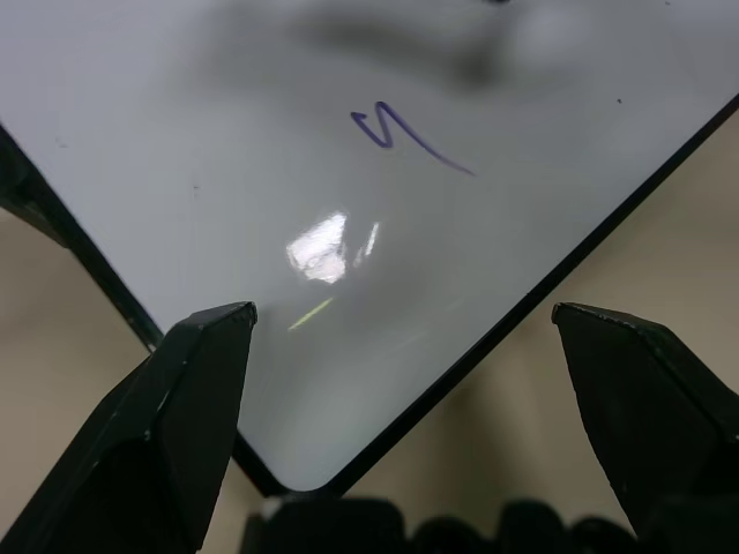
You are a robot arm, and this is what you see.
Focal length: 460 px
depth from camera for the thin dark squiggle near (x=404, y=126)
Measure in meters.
0.136m from the camera.

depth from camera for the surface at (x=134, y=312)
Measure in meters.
0.105m from the camera.

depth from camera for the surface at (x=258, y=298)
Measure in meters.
0.112m from the camera.

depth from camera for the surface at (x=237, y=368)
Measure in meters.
0.090m from the camera.

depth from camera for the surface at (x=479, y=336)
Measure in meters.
0.121m from the camera.

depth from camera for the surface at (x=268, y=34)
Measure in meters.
0.133m from the camera.

